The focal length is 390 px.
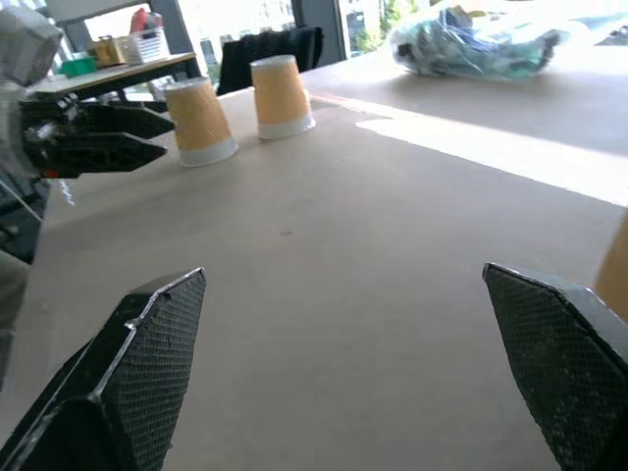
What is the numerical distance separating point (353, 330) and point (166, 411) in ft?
0.418

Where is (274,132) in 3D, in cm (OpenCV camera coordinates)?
(-4.1, -12.5, 46.9)

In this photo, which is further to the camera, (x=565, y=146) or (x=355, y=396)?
(x=565, y=146)

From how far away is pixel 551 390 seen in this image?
0.243ft

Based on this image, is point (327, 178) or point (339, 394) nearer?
point (339, 394)

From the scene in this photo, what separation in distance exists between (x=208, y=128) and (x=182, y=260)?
0.652 ft

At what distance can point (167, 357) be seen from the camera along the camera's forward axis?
3.04 inches

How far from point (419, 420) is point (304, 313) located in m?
0.081

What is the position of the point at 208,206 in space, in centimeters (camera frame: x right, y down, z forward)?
(-8.8, -2.7, 34.3)

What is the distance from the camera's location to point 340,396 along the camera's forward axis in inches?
6.39

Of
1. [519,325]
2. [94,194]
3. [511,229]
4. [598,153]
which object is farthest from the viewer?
[94,194]

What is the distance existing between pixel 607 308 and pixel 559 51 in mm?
545

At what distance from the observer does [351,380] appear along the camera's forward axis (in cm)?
16.8

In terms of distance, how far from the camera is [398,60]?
62.4 cm

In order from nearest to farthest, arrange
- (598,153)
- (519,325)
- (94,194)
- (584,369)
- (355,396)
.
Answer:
(584,369) < (519,325) < (355,396) < (598,153) < (94,194)

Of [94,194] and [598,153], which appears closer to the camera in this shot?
[598,153]

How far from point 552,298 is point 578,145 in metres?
0.310

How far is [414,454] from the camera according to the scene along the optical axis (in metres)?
0.134

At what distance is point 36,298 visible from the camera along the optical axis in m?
0.272

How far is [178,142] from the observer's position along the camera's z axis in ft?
1.419

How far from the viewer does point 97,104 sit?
36.3 cm

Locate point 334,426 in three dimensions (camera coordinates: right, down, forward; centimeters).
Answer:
(1.0, 7.3, 15.1)

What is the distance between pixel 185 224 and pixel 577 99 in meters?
0.417
